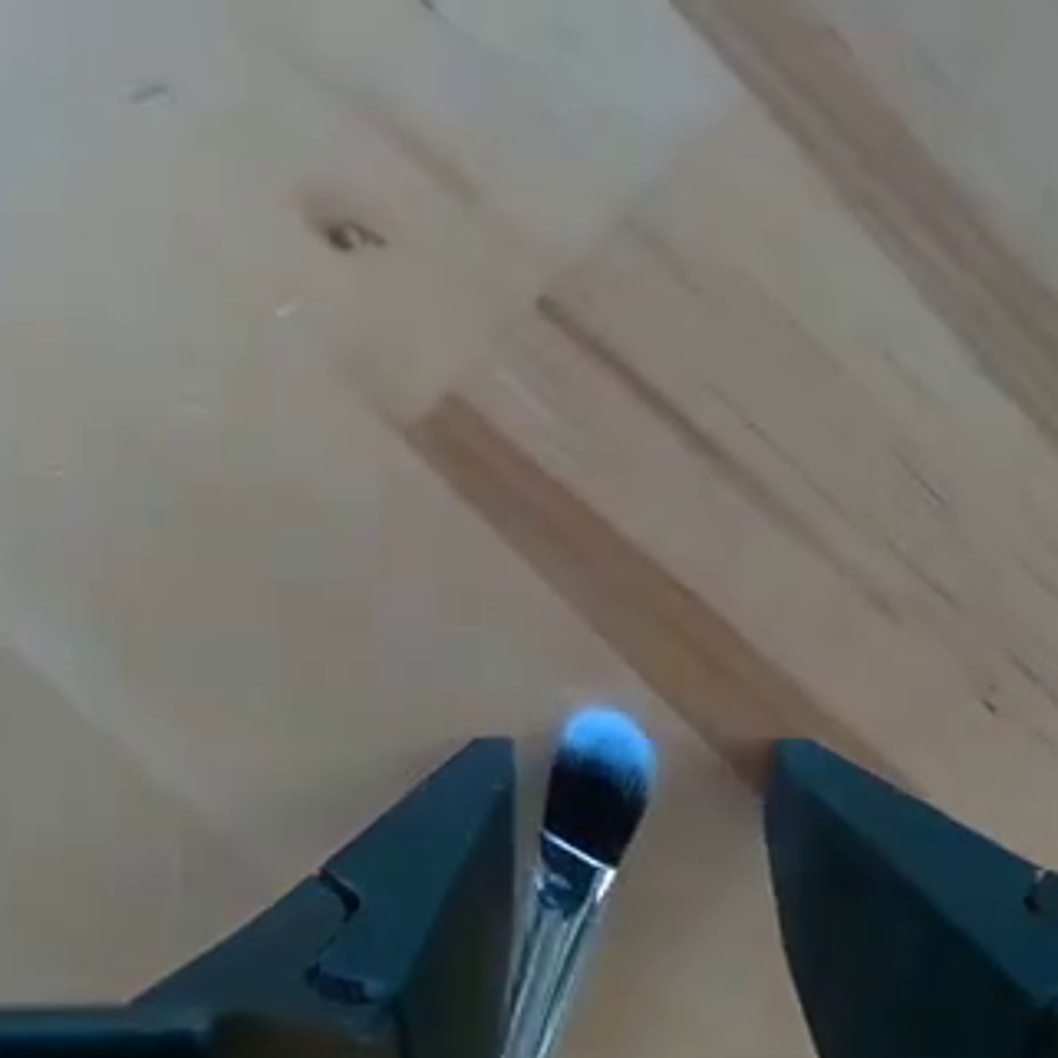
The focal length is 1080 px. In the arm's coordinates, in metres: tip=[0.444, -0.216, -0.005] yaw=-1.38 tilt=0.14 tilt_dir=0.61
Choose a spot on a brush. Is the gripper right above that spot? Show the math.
Brush: at (598, 786)
Going straight down, the gripper lands at: (662, 777)
Error right in the image ≈ -0.006 m
Error up in the image ≈ 0.001 m
Image right, in the arm's axes = (cos(yaw), sin(yaw)) = (cos(-1.38), sin(-1.38)) = (0.190, -0.982)
Image up, in the arm's axes = (-sin(yaw), cos(yaw)) = (0.982, 0.190)
Move = error right × image right + error up × image up = -0.006 × (0.190, -0.982) + 0.001 × (0.982, 0.190) = (0.000, 0.006) m
New position = tip + move = (0.444, -0.216) + (0.000, 0.006) = (0.444, -0.210) m
Length of the move = √(0.000² + 0.006²) = 0.006 m
Lined up (within 0.02 m)? 0.006 < 0.02, so yes
